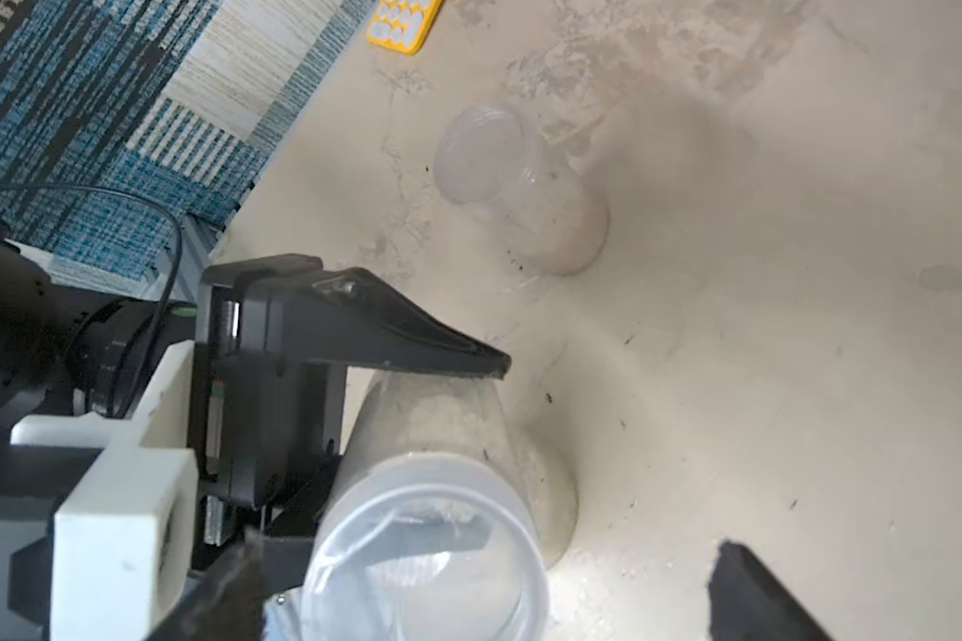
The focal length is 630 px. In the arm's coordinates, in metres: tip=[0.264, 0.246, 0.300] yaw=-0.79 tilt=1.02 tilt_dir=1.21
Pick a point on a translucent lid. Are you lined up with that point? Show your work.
Translucent lid: pixel (427, 576)
Spot straight below the gripper: (820, 553)
Error right in the image: about -0.039 m
Error up in the image: about -0.001 m
Image right, in the arm's axes = (cos(yaw), sin(yaw)) = (cos(-0.79), sin(-0.79)) = (0.704, -0.710)
Image up, in the arm's axes = (-sin(yaw), cos(yaw)) = (0.710, 0.704)
Move = error right * image right + error up * image up = -0.039 * (0.704, -0.710) + (-0.001) * (0.710, 0.704) = (-0.028, 0.027) m
Target = tip + move = (0.264, 0.246) + (-0.028, 0.027) = (0.236, 0.273) m
Length of the move = sqrt((-0.028)^2 + 0.027^2) = 0.039 m
Lined up (within 0.02 m)? 0.039 >= 0.02, so no
